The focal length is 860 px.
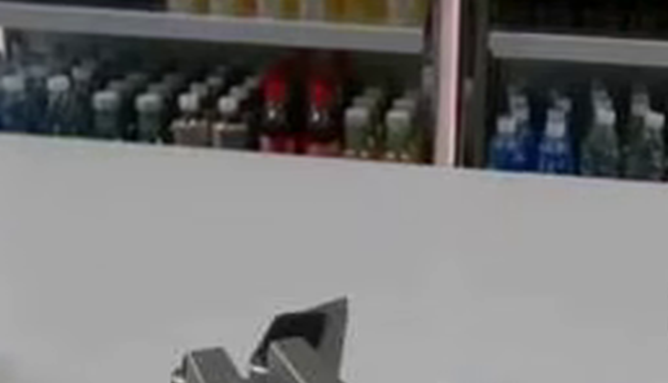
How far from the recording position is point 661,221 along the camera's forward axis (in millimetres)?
525

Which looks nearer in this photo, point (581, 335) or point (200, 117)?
point (581, 335)

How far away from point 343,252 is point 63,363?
0.156m

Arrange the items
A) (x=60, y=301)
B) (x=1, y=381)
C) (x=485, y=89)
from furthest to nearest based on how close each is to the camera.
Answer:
(x=485, y=89), (x=60, y=301), (x=1, y=381)

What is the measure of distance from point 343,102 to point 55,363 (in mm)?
1152

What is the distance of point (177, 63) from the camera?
1.781 meters

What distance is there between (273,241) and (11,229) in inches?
5.89

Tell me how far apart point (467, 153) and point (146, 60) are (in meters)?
0.715

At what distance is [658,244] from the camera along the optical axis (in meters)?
0.494

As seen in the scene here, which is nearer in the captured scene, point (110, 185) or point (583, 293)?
point (583, 293)

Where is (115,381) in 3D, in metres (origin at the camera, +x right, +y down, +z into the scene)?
(-0.090, 0.082, 0.398)

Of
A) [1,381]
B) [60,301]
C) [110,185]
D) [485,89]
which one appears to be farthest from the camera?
[485,89]

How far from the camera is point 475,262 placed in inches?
19.09

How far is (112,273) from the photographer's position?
1.608 ft

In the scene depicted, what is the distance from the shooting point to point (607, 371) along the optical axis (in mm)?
381

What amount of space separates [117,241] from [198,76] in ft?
4.033

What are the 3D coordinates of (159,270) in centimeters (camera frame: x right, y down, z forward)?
(-8.9, 4.2, 49.1)

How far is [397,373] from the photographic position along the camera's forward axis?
392mm

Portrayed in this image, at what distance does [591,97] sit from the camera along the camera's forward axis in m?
1.468

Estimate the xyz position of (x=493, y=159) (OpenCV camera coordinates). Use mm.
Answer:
(268, -54, 1423)

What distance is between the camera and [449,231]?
1.711ft

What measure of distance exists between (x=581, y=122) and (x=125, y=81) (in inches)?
32.38

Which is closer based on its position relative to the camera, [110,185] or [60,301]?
[60,301]
